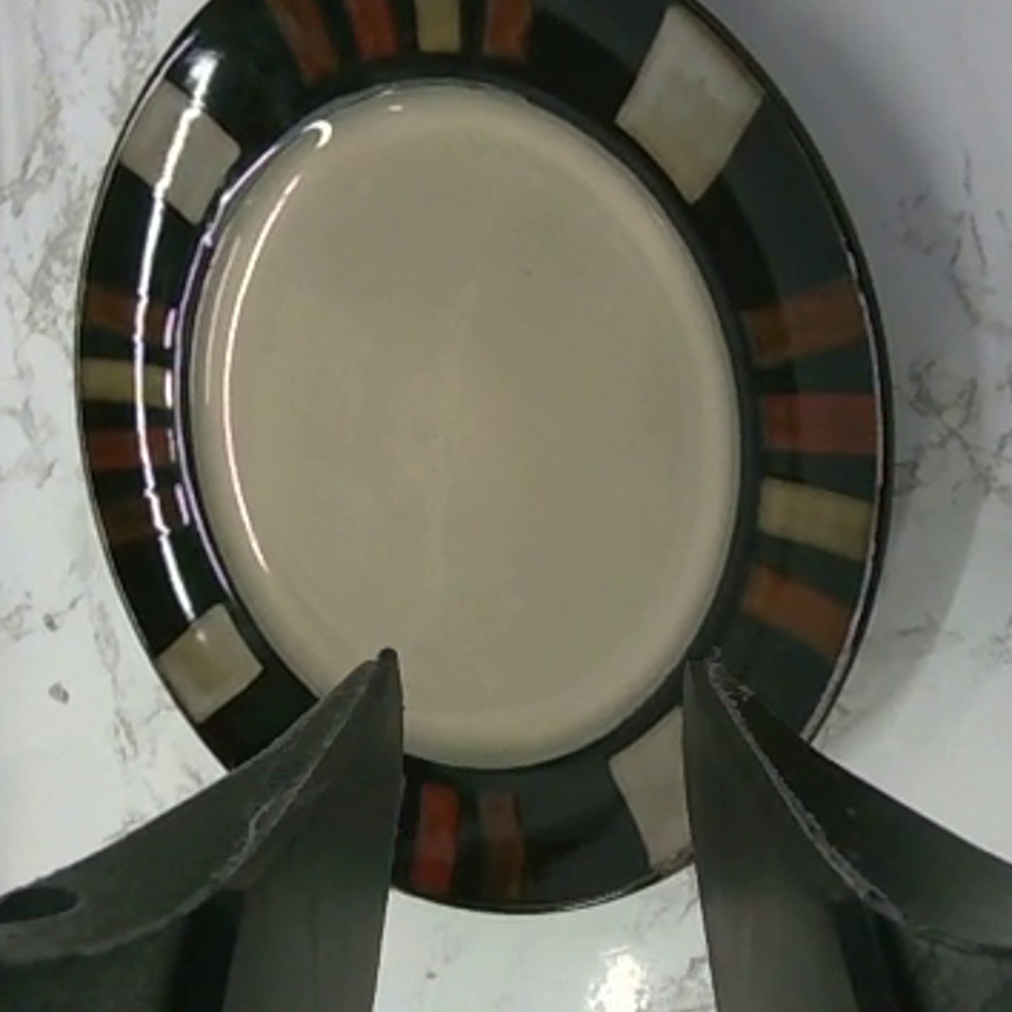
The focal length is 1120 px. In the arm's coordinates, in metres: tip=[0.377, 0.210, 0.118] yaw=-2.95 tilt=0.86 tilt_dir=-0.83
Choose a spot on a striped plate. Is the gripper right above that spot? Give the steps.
Striped plate: pixel (524, 4)
Where the gripper would land: (764, 580)
Offset right in the picture ≈ -0.050 m
Offset up in the picture ≈ 0.113 m
Picture right, in the arm's axes = (cos(yaw), sin(yaw)) = (cos(-2.95), sin(-2.95)) = (-0.982, -0.190)
Picture up, in the arm's axes = (-sin(yaw), cos(yaw)) = (0.190, -0.982)
Move = offset right · picture right + offset up · picture up = -0.050 · (-0.982, -0.190) + 0.113 · (0.190, -0.982) = (0.071, -0.101) m
New position = tip + move = (0.377, 0.210) + (0.071, -0.101) = (0.448, 0.109) m
Distance to move = √(0.071² + (-0.101)²) = 0.123 m
Lined up (within 0.02 m)? 0.123 ≥ 0.02, so no
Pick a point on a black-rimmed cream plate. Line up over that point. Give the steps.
Black-rimmed cream plate: pixel (481, 367)
Where the gripper would land: (764, 580)
Offset right in the picture ≈ -0.074 m
Offset up in the picture ≈ 0.041 m
Picture right, in the arm's axes = (cos(yaw), sin(yaw)) = (cos(-2.95), sin(-2.95)) = (-0.982, -0.190)
Picture up, in the arm's axes = (-sin(yaw), cos(yaw)) = (0.190, -0.982)
Move = offset right · picture right + offset up · picture up = -0.074 · (-0.982, -0.190) + 0.041 · (0.190, -0.982) = (0.080, -0.026) m
New position = tip + move = (0.377, 0.210) + (0.080, -0.026) = (0.457, 0.184) m
Distance to move = √(0.080² + (-0.026)²) = 0.084 m
Lined up before moving (within 0.02 m)? 0.084 ≥ 0.02, so no
